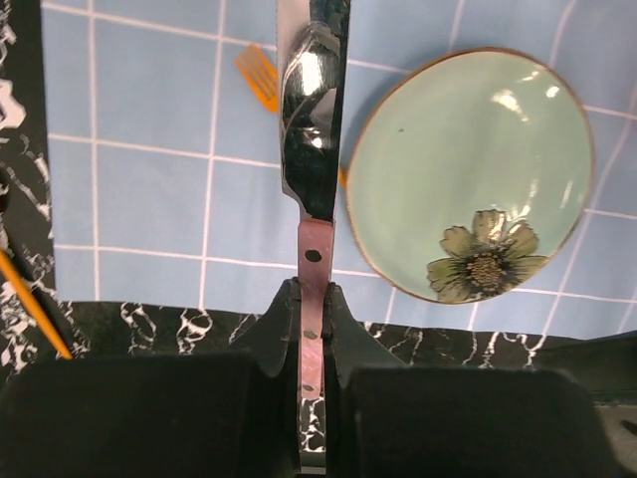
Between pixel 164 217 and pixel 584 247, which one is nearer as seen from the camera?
pixel 164 217

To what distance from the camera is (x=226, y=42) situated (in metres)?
0.268

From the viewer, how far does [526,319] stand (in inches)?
14.69

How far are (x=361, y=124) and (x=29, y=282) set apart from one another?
0.956ft

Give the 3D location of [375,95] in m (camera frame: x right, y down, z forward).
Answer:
(0.042, -0.110, 0.290)

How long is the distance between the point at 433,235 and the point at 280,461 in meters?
0.275

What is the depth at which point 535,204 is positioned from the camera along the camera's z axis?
0.324m

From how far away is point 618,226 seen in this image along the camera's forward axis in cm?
35.1

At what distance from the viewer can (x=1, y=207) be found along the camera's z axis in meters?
0.287

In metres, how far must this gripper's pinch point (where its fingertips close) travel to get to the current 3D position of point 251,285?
0.189

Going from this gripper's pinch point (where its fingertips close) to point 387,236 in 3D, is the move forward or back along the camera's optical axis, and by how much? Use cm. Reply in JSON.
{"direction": "forward", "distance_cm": 16.5}

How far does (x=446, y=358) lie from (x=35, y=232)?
374 mm

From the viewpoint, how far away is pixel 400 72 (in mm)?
287

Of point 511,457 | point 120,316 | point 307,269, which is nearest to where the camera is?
point 511,457

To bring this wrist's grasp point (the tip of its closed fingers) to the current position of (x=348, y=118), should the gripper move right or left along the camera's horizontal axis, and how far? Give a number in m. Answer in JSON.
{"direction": "right", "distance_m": 0.024}

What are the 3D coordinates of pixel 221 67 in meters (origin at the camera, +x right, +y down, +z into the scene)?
(-0.070, -0.124, 0.273)

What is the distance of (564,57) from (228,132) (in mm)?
265

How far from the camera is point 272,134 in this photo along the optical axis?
291 mm

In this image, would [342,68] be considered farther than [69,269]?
No

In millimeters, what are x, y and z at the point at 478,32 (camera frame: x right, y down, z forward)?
(117, -155, 284)

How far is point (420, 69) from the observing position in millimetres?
269

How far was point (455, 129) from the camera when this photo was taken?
299 millimetres

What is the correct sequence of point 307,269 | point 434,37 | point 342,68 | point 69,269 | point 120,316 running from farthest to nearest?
point 120,316, point 69,269, point 434,37, point 307,269, point 342,68

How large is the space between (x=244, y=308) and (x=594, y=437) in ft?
1.050

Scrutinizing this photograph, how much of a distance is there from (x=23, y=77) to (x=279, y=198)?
192 millimetres

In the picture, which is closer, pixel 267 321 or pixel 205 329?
pixel 267 321

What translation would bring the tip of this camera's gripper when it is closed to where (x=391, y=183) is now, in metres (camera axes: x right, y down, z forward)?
(0.058, -0.065, 0.155)
